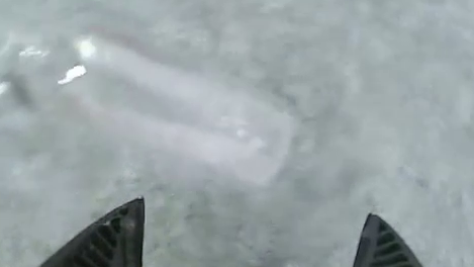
[request] How long do you think the bottle is?
[reply] Roughly 13.4 centimetres.
[request] The bottle — how wide is it in reality?
[reply] Roughly 4.0 centimetres.
[request] How much distance separates the camera from the bottle?
[reply] Roughly 19.7 centimetres.
